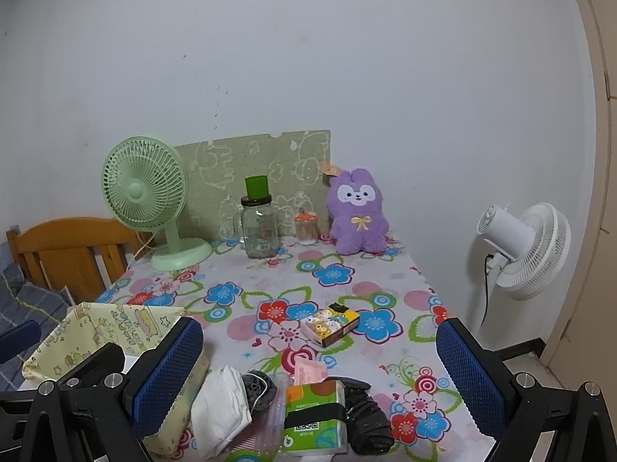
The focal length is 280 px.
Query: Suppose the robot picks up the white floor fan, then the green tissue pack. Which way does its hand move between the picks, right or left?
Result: left
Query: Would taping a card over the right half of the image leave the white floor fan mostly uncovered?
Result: no
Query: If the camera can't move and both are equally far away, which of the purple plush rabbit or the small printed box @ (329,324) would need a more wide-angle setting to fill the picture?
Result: the purple plush rabbit
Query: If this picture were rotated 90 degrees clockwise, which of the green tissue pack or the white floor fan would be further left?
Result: the green tissue pack
